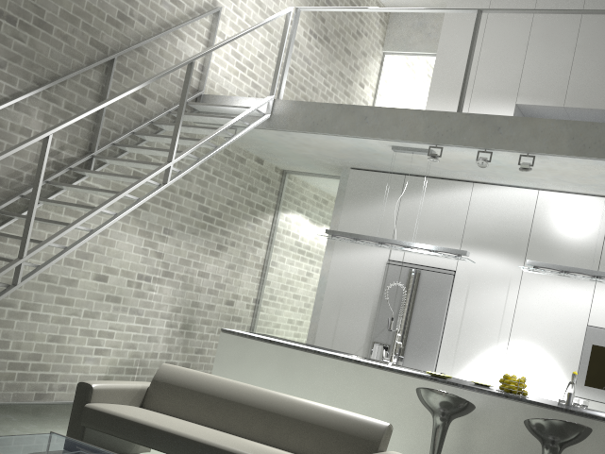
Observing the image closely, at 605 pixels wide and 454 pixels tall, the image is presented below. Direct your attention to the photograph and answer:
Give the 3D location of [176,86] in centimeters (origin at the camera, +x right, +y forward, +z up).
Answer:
(-127, 849, 142)

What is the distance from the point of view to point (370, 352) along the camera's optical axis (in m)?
9.06

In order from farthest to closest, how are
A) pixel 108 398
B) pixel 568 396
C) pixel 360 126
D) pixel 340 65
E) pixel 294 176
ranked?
pixel 340 65 → pixel 294 176 → pixel 360 126 → pixel 568 396 → pixel 108 398

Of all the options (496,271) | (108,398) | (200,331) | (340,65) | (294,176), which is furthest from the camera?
(340,65)

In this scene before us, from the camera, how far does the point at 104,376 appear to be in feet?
26.4

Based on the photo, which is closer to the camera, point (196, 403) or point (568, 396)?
point (196, 403)

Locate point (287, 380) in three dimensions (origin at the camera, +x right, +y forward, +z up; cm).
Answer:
(-13, 738, -137)

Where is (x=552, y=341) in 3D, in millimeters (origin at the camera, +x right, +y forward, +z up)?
(2458, 8330, -1128)

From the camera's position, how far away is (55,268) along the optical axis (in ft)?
23.8

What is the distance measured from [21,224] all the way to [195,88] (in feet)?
8.85

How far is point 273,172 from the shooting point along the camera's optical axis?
10488 mm

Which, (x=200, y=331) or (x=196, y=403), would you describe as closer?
(x=196, y=403)

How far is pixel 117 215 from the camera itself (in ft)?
21.4

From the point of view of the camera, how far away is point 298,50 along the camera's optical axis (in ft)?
34.9

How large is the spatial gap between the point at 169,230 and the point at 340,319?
2156mm

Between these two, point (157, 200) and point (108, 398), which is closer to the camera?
point (108, 398)

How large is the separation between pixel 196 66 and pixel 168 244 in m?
1.87

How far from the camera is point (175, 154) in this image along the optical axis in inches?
278

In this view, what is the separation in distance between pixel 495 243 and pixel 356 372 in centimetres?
247

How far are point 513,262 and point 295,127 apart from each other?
2.61 m

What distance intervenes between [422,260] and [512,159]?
5.89 feet

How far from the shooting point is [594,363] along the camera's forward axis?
8.12m

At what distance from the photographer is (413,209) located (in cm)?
919
